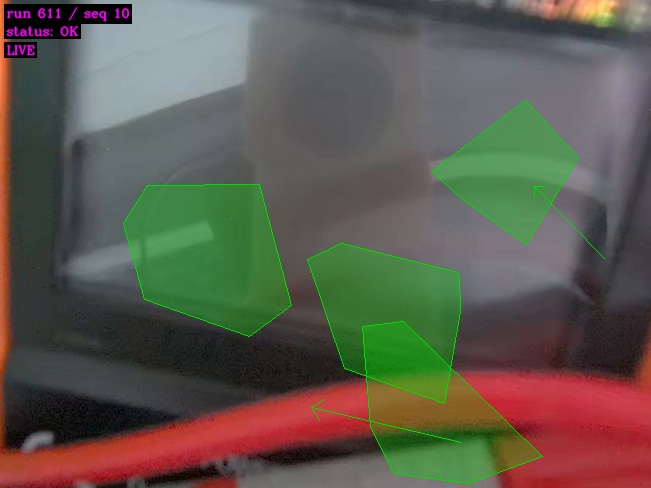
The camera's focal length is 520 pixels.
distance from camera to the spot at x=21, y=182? about 55 mm
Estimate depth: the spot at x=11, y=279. about 57 mm
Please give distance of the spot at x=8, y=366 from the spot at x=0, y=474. about 12 mm
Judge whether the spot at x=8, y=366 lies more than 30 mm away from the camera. yes
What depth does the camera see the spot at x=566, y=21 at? about 54 mm
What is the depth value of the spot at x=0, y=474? about 57 mm
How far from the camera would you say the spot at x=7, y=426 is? about 60 mm
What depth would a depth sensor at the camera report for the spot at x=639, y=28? about 53 mm
